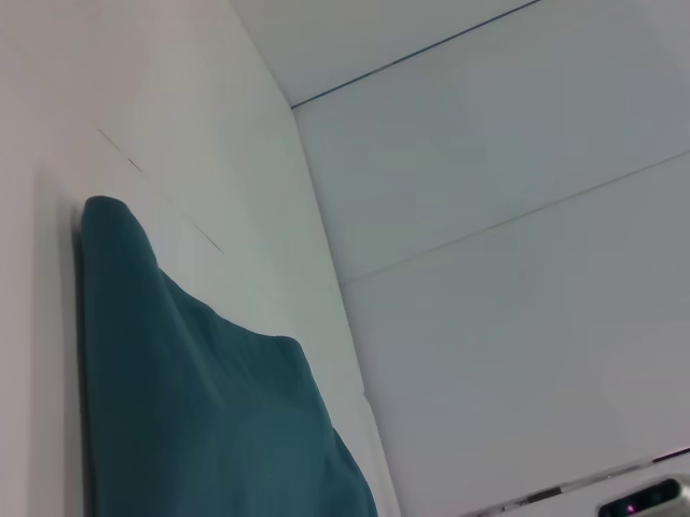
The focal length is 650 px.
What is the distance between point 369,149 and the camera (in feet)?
3.583

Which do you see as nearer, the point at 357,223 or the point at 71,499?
the point at 71,499

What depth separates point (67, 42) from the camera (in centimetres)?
41.0

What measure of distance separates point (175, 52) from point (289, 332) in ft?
0.948

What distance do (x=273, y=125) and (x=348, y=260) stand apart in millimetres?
236

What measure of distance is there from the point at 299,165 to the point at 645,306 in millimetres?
536

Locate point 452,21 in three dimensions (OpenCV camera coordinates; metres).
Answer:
(0.190, -0.404, 1.103)

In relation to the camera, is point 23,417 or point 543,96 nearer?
point 23,417

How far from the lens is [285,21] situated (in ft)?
3.351

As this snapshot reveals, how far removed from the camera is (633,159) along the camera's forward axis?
0.952m

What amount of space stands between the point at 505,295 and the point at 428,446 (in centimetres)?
23.3

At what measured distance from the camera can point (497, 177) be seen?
1.001 metres

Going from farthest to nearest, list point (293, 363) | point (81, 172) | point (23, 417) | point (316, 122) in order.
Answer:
point (316, 122) → point (293, 363) → point (81, 172) → point (23, 417)

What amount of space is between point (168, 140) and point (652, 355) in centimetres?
64.9

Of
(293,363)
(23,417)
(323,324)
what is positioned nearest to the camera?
(23,417)

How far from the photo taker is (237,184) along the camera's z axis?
2.185ft

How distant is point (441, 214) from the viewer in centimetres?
100.2

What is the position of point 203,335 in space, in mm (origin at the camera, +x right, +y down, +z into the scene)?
(-79, 43, 385)

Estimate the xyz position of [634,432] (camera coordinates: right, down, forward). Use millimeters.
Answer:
(356, 205, 798)

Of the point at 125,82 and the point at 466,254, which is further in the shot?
the point at 466,254

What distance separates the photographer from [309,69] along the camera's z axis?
3.637 feet

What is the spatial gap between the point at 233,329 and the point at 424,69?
821 mm

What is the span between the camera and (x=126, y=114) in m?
0.458
